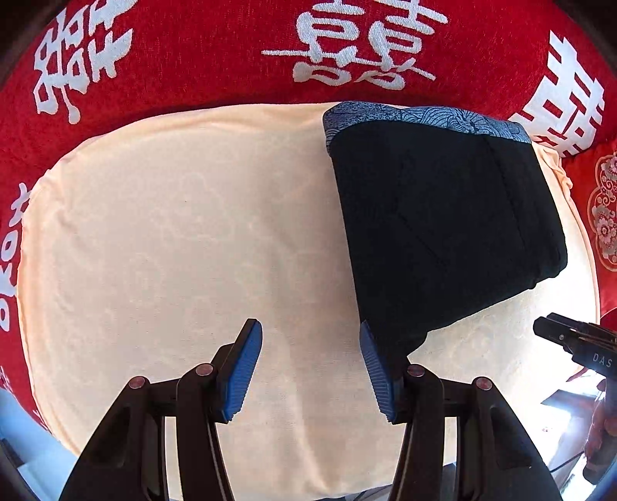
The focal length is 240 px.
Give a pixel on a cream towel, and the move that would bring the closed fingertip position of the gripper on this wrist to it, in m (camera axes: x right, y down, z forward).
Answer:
(174, 231), offset (-0.129, -0.063, 0.067)

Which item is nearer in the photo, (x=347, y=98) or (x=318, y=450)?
(x=318, y=450)

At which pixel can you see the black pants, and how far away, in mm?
(444, 227), 146 mm

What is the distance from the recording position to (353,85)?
0.211 meters

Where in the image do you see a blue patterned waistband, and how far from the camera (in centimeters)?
(424, 116), 16.5 centimeters

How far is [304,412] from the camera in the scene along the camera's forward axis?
0.596 feet

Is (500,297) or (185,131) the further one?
(185,131)

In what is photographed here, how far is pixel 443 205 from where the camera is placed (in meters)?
0.150

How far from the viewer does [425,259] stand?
0.140 metres

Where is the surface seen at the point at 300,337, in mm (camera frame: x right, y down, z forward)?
(-9, 65, 198)

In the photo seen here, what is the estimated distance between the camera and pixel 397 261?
14.2 cm

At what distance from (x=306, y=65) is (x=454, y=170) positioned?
175 millimetres

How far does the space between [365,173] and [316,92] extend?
146mm

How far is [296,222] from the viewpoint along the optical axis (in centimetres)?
22.0

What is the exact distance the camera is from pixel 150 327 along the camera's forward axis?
176mm

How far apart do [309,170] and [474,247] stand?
170mm

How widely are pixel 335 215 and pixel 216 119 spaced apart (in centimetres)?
17.7

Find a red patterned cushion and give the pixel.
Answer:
(606, 208)

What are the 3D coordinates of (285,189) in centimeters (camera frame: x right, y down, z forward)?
(-2.5, -7.0, 22.5)

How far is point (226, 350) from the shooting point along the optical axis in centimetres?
9.1

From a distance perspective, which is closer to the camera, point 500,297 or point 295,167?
point 500,297
